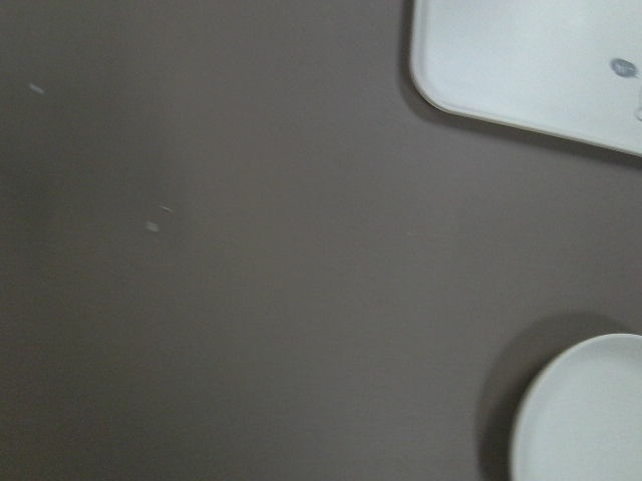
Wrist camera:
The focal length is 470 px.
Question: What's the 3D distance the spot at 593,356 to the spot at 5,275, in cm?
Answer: Roughly 41.0 centimetres in a straight line.

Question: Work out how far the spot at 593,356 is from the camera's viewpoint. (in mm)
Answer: Its depth is about 360 millimetres.

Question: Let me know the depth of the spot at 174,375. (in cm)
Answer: I'd say 29.3 centimetres.

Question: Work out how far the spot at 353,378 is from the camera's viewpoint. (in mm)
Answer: Looks like 324 millimetres.

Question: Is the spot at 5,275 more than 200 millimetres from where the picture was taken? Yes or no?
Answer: yes

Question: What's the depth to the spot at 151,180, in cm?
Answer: Around 29.3 centimetres.

